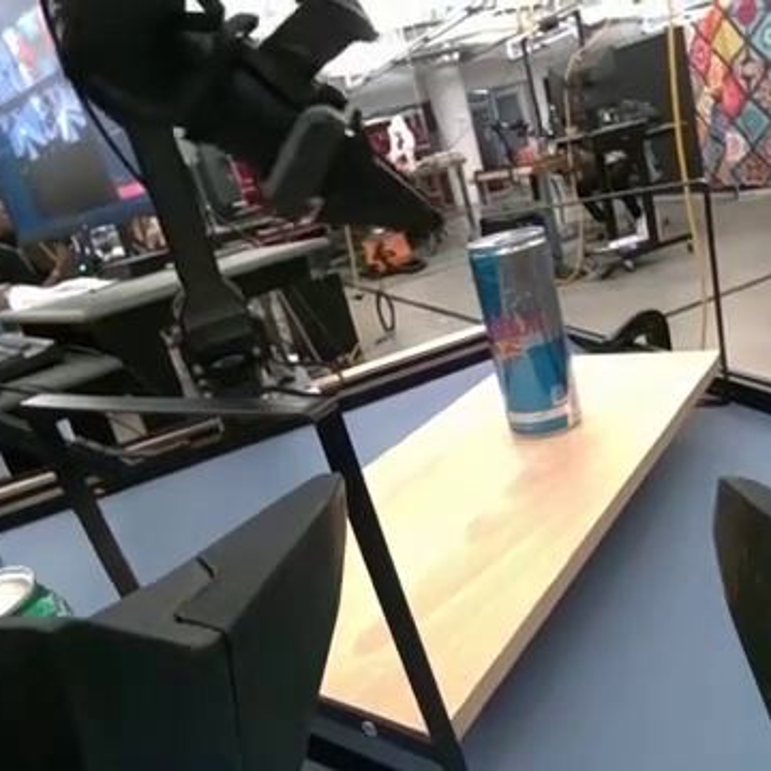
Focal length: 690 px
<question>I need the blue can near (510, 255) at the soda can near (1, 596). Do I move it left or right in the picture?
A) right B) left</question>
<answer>B) left</answer>
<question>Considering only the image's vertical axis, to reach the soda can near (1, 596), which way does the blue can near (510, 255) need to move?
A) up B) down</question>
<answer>B) down</answer>
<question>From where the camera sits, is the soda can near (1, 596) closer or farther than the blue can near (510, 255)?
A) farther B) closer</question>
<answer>B) closer</answer>
